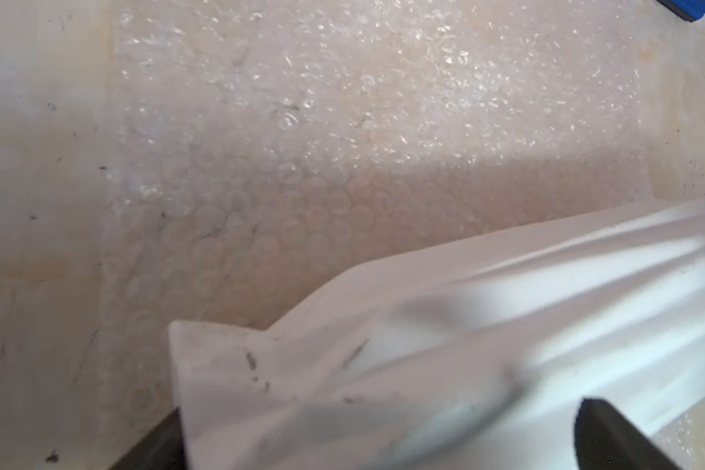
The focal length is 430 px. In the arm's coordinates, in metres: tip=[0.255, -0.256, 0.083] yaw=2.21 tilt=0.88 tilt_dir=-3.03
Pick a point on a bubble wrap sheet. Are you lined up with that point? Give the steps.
Bubble wrap sheet: at (374, 82)
Spot straight below the gripper: (288, 378)
Error right in the image ≈ 0.030 m
Error up in the image ≈ 0.112 m
Image right, in the arm's axes = (cos(yaw), sin(yaw)) = (cos(2.21), sin(2.21)) = (-0.597, 0.803)
Image up, in the arm's axes = (-sin(yaw), cos(yaw)) = (-0.803, -0.597)
Move = error right × image right + error up × image up = 0.030 × (-0.597, 0.803) + 0.112 × (-0.803, -0.597) = (-0.108, -0.043) m
Target = tip + move = (0.255, -0.256) + (-0.108, -0.043) = (0.147, -0.299) m
Distance to move = √((-0.108)² + (-0.043)²) = 0.116 m
Lined up (within 0.02 m)? 0.116 ≥ 0.02, so no
